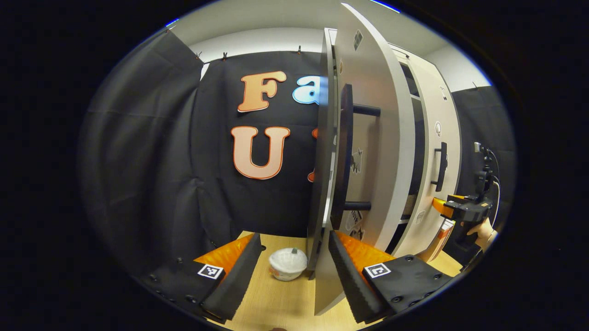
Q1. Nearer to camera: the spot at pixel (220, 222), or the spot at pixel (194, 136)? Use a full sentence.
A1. Of the spot at pixel (220, 222) and the spot at pixel (194, 136), the lower depth value goes to the spot at pixel (194, 136).

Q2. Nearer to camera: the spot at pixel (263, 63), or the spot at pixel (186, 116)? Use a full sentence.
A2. Of the spot at pixel (263, 63) and the spot at pixel (186, 116), the lower depth value goes to the spot at pixel (186, 116).

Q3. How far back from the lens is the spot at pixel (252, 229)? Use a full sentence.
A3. Along the camera's viewing axis, the spot at pixel (252, 229) is 79.4 cm out.

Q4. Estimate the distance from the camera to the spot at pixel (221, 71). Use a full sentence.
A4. The camera is separated from the spot at pixel (221, 71) by 71.2 cm.

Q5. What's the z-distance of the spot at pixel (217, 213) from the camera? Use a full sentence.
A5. Relative to the camera, the spot at pixel (217, 213) sits at a depth of 74.9 cm.

